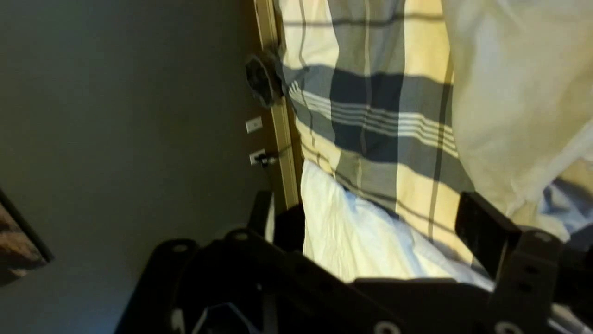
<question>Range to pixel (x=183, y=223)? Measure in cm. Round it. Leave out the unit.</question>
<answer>197</answer>
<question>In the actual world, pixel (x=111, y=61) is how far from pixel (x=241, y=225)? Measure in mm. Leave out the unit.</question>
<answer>1193</answer>
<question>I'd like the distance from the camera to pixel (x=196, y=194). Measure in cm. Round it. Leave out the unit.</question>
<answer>195</answer>
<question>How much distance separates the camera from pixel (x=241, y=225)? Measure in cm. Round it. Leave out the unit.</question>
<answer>220</answer>
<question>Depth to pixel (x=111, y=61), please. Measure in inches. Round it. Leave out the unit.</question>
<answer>58</answer>
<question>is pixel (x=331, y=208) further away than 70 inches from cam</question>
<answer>nope</answer>
